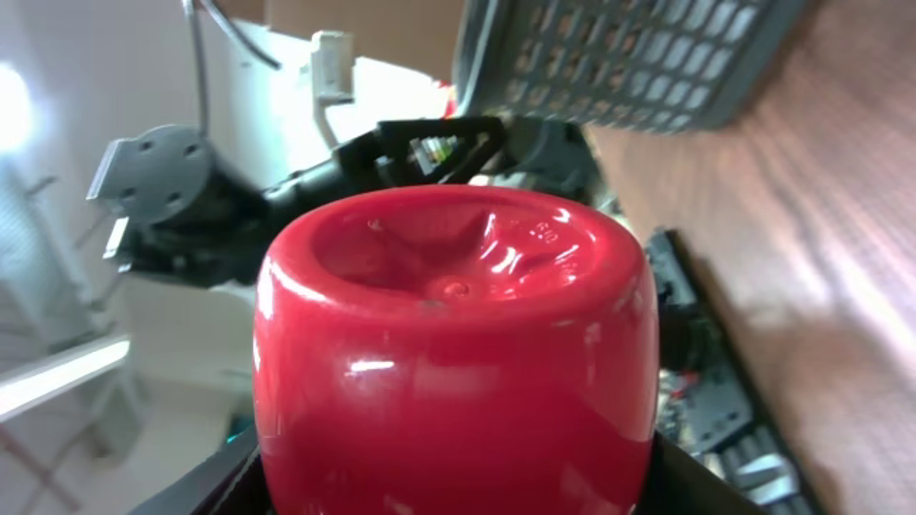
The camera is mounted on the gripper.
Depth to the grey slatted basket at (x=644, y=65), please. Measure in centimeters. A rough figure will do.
Roughly 43 cm
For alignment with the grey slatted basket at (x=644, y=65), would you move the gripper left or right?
Right
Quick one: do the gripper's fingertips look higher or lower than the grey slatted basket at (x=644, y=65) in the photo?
Lower
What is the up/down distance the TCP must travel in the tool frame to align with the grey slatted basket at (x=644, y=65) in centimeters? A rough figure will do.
Up by 5 cm
